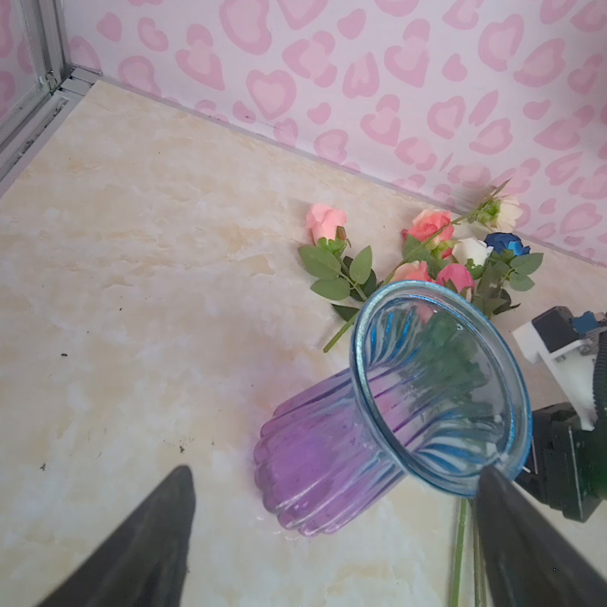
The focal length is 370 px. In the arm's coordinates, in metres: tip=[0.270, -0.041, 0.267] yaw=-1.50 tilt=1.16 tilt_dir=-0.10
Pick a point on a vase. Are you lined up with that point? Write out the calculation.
Vase: at (320, 461)
Where the gripper would land if lowered straight down: (204, 555)
Gap right in the picture ≈ 0.050 m
Gap up in the picture ≈ 0.041 m
Picture right, in the arm's axes = (cos(yaw), sin(yaw)) = (cos(-1.50), sin(-1.50)) = (0.071, -0.997)
Picture up, in the arm's axes = (-sin(yaw), cos(yaw)) = (0.997, 0.071)
Move = gap right × picture right + gap up × picture up = 0.050 × (0.071, -0.997) + 0.041 × (0.997, 0.071) = (0.044, -0.047) m
New position = tip + move = (0.270, -0.041) + (0.044, -0.047) = (0.314, -0.088) m
Distance to move = √(0.044² + (-0.047)²) = 0.064 m
Lined up (within 0.02 m)? 0.064 ≥ 0.02, so no
